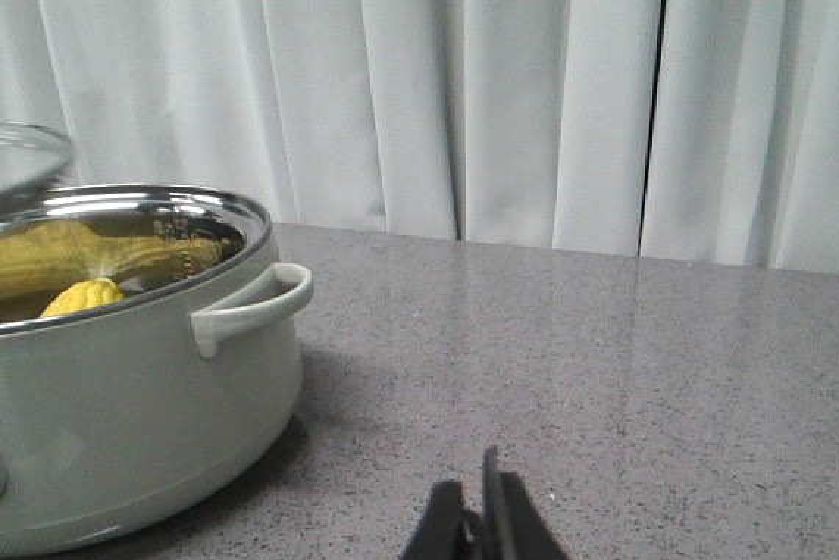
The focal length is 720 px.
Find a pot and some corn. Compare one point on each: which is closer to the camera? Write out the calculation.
Pot: at (144, 397), depth ≈ 34.1 cm
Corn: at (93, 293), depth ≈ 44.8 cm
Depths: 34.1 < 44.8
Closer: pot
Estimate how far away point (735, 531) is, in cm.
38.2
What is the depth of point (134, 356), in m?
0.331
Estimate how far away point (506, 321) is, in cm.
61.8
